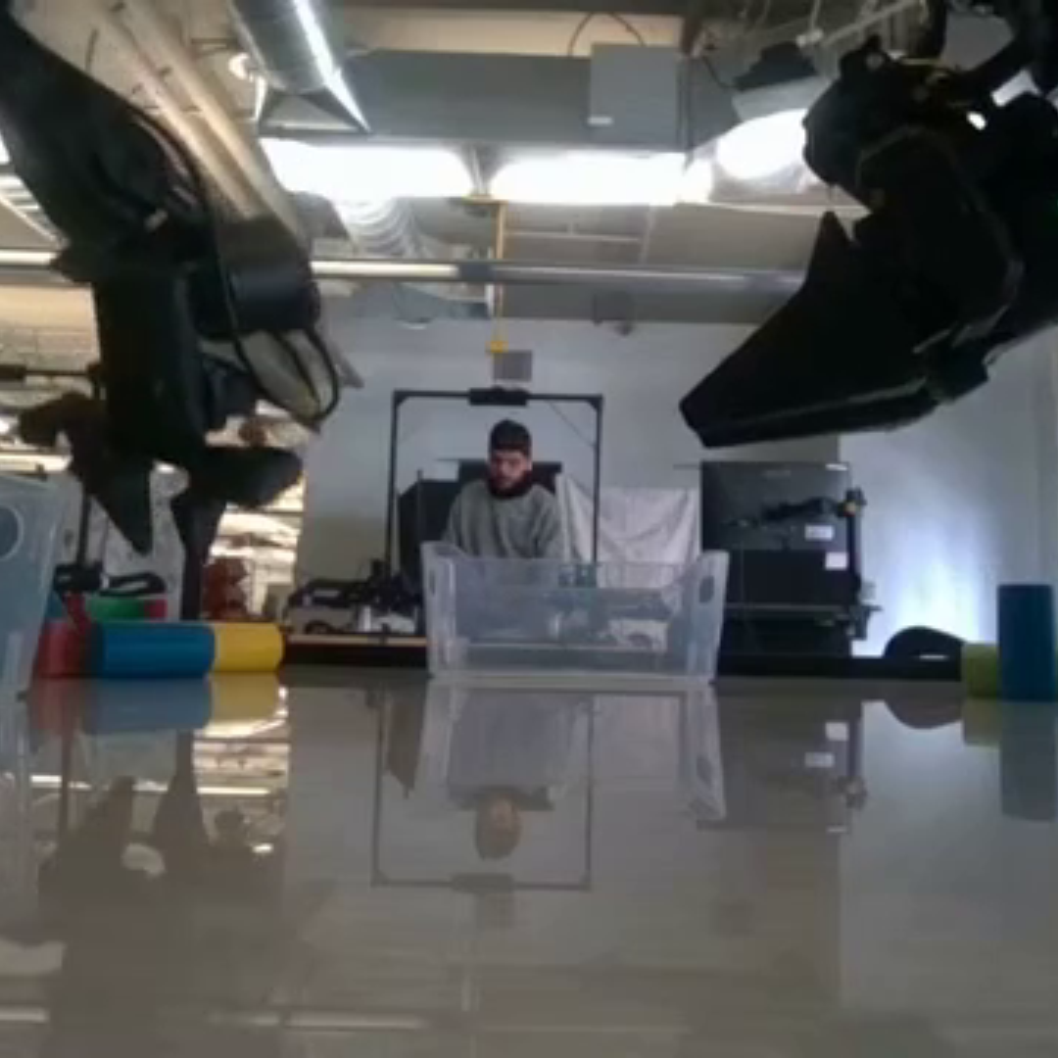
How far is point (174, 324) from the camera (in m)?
0.563
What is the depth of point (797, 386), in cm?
30.8
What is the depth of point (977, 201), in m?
0.243
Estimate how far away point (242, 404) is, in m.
0.652
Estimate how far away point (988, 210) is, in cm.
24.4
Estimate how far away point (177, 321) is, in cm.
56.4
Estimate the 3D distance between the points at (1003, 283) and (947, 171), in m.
0.032
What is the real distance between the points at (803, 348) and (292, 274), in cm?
40.9
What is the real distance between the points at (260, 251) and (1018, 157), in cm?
45.1
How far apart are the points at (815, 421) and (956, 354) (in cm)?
10.3
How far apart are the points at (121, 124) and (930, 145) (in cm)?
47.2
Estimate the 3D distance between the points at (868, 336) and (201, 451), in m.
0.449
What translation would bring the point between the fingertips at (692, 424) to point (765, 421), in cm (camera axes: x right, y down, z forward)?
3.0, -0.3, 1.6
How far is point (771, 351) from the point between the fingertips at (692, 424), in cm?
5.0
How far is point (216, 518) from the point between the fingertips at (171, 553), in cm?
5.1
